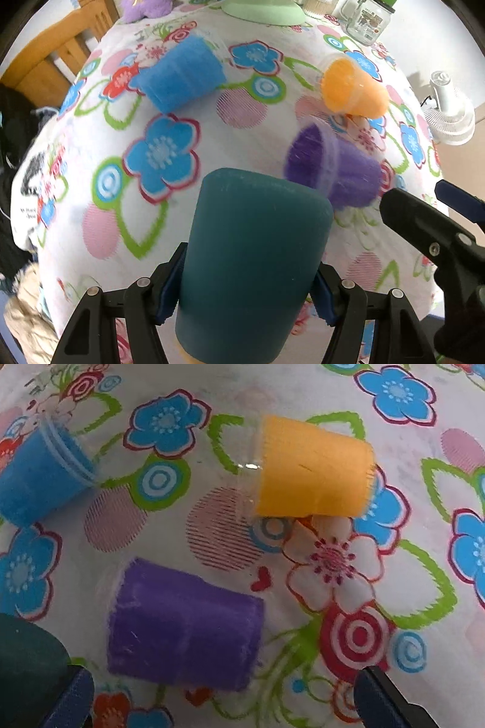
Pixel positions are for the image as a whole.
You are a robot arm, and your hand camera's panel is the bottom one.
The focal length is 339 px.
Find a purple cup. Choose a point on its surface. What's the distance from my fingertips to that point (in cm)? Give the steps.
Where the fingertips would meet: at (225, 669), depth ≈ 12.9 cm
Purple cup: at (184, 623), depth ≈ 15.3 cm
Forward = object depth − fingertip depth = 15.3 − 12.9 = 2.4 cm
Right of the fingertips ≈ -1.8 cm
Down from the fingertips ≈ -1.5 cm
Total distance = √(forward² + right² + down²) = √(2.4² + (-1.8)² + (-1.5)²) = 3.4 cm
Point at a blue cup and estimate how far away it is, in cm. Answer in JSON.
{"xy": [42, 477], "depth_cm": 21.0}
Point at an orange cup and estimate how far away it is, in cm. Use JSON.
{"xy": [314, 475], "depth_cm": 17.8}
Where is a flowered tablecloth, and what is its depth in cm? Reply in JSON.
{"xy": [473, 640], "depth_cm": 18.5}
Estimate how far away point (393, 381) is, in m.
0.265
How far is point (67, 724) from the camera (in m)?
0.090
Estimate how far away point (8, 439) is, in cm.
30.6
